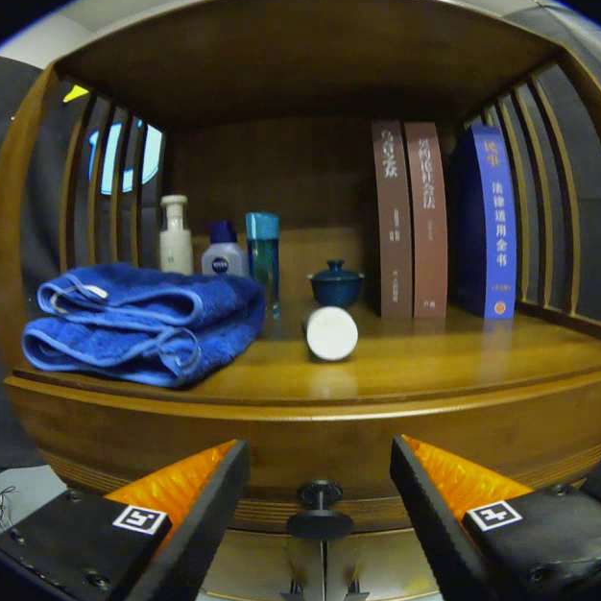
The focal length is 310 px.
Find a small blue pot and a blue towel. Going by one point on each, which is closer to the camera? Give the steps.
Small blue pot: pixel (335, 284), depth ~ 38.3 cm
Blue towel: pixel (152, 327), depth ~ 17.7 cm
Comparison: 17.7 < 38.3
Closer to the camera: blue towel
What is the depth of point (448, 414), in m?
0.143
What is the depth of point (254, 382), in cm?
18.2
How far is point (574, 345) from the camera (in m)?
0.197
